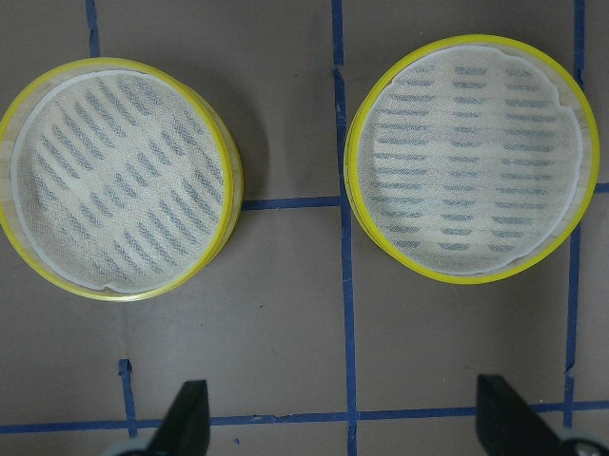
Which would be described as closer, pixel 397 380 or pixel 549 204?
pixel 549 204

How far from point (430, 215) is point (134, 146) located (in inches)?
11.58

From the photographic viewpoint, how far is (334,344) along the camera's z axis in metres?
0.48

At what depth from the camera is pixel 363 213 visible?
40.3cm

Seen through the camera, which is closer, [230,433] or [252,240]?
[252,240]

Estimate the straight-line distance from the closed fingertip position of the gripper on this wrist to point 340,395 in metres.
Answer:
0.35

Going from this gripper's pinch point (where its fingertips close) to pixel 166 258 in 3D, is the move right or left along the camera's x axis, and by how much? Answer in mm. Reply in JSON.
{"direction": "left", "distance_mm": 149}

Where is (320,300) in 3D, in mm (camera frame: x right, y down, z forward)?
(15, 78, 472)

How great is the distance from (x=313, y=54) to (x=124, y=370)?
39.1cm

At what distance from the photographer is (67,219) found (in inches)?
16.84

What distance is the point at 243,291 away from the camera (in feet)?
1.54

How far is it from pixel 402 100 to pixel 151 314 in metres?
0.34

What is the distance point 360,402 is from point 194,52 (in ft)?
1.33

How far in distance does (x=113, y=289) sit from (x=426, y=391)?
0.34 m

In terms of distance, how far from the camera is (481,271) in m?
0.43

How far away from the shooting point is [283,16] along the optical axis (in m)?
0.43

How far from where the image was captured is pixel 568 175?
419 mm

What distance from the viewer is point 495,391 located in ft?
0.43

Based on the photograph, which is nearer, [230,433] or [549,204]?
[549,204]

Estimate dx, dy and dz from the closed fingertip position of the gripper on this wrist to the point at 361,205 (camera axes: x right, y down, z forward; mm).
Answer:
(37, -78, 240)

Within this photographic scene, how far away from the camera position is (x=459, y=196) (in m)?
0.43

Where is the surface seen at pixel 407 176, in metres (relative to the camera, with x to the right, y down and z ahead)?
(0.098, -0.051, 0.431)

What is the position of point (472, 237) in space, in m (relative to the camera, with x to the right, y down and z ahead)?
(0.164, 0.009, 0.438)

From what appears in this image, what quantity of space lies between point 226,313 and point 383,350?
0.17 meters

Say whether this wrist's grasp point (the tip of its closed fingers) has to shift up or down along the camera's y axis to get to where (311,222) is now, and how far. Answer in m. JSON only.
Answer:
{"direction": "up", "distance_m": 0.063}
